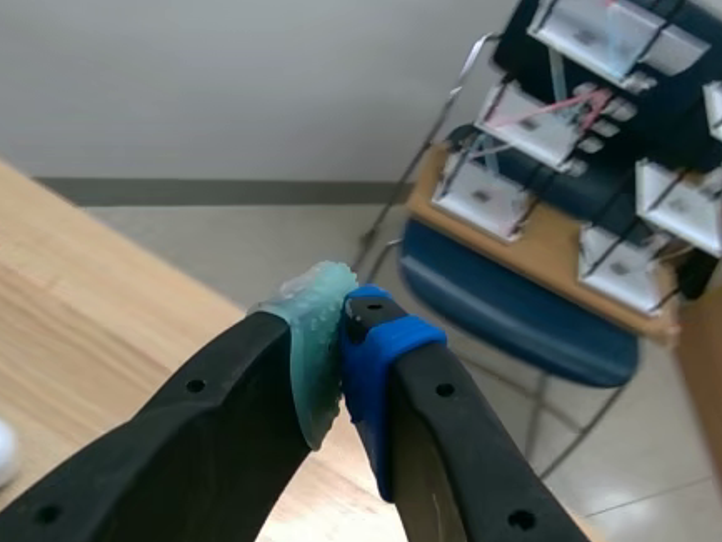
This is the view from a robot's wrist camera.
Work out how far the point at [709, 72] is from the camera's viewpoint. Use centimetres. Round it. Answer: 101
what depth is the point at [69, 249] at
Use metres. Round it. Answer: 0.50
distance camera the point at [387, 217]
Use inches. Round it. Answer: 66
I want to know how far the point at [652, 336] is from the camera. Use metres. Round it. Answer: 1.07
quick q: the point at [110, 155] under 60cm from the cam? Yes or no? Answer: No
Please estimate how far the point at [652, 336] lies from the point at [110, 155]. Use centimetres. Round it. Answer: 108
